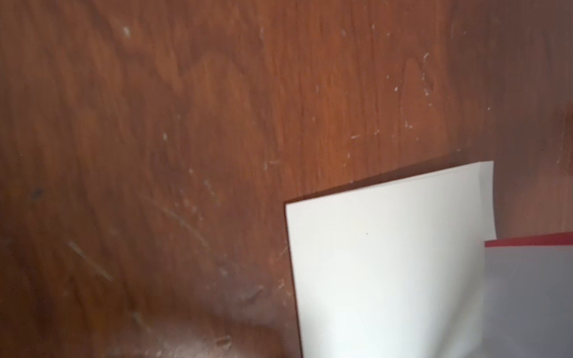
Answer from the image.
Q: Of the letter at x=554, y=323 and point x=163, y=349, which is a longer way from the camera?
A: letter at x=554, y=323
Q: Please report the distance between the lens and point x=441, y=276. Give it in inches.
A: 5.8
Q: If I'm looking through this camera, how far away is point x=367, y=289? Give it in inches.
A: 4.6
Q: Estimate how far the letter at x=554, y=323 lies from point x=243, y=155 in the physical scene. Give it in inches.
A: 5.4
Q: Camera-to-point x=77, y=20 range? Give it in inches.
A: 2.8
